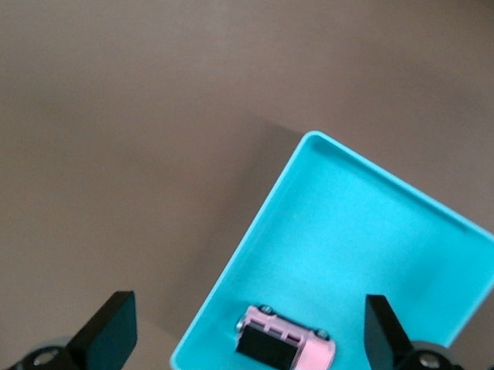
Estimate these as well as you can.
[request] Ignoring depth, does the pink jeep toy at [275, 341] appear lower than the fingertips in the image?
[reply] Yes.
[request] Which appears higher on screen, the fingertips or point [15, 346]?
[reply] The fingertips.
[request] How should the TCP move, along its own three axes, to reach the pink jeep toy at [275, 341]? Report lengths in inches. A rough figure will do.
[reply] Right 0 inches, down 8 inches, forward 11 inches.
